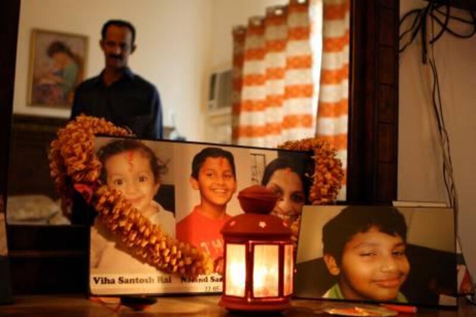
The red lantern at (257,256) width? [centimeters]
10.7 centimeters.

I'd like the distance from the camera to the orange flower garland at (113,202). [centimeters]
143.8 centimeters.

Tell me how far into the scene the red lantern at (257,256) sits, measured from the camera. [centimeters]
133.6 centimeters.

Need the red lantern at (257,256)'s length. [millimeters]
195 millimeters.

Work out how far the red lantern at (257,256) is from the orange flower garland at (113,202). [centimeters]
27.2 centimeters.

